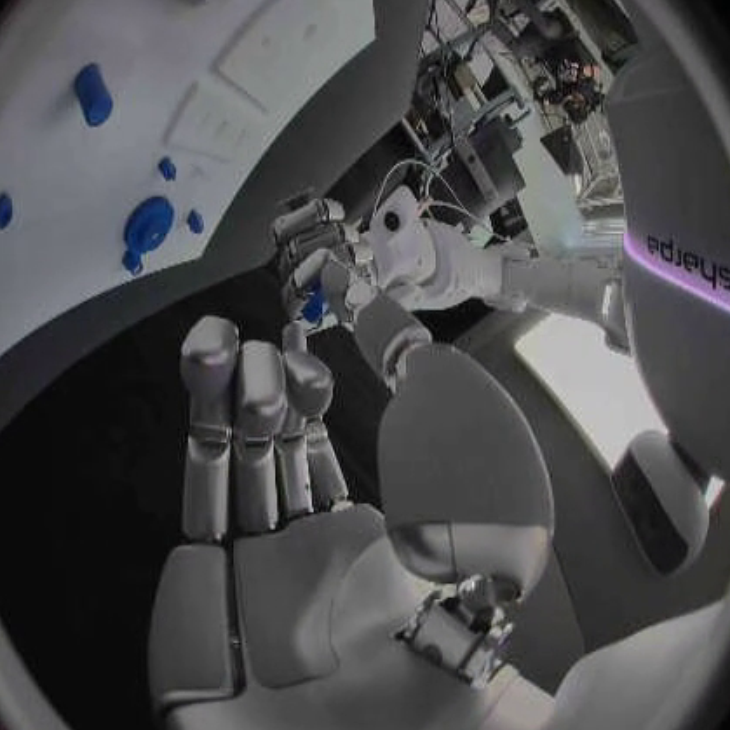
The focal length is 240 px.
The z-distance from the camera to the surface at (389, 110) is 0.466 m.
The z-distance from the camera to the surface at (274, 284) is 1.421 m.
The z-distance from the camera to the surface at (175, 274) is 0.304 m.
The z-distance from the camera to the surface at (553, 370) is 1.943 m.
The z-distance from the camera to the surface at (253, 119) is 0.196 m.
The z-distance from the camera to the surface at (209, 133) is 0.161 m.
